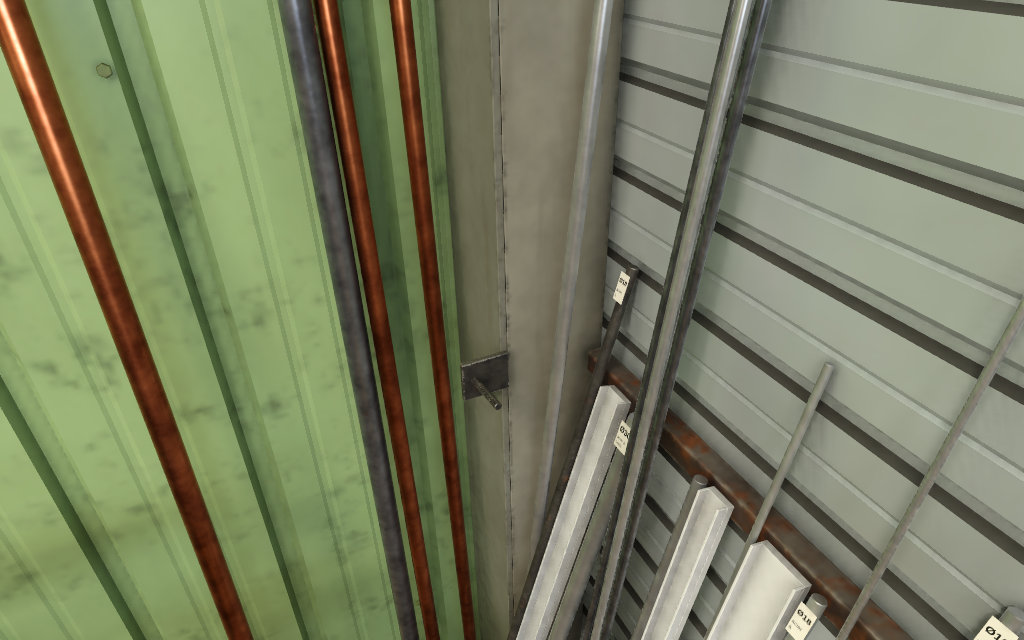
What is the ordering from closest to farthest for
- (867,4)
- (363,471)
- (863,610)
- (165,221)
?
(867,4)
(863,610)
(165,221)
(363,471)

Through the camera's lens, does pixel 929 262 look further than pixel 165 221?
No

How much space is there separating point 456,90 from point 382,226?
0.267 meters

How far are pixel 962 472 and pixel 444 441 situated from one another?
811mm

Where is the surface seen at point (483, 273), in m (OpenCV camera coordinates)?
(-0.044, -0.072, 1.013)

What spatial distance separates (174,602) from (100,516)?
0.258 metres

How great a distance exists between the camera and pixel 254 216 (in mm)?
961

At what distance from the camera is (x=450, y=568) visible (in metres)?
1.562

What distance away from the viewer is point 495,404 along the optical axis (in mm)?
944

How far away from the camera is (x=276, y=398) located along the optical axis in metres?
1.126

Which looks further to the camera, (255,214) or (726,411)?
(255,214)

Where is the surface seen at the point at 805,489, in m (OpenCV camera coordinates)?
(0.348, 0.201, 0.773)

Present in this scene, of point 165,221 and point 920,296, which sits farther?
point 165,221

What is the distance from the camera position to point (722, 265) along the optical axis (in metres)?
0.791

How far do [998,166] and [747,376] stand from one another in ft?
1.217

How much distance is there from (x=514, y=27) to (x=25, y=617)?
1250 millimetres

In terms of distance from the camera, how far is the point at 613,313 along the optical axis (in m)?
0.984

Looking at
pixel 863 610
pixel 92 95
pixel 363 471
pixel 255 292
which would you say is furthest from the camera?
pixel 363 471

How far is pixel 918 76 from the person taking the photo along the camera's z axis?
0.523 m

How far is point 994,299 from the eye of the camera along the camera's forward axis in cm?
51.2

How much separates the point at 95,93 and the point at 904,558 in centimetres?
105.6

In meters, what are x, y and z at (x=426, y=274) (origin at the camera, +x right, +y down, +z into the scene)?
(-0.134, -0.071, 1.018)

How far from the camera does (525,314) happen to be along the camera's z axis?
3.332 ft
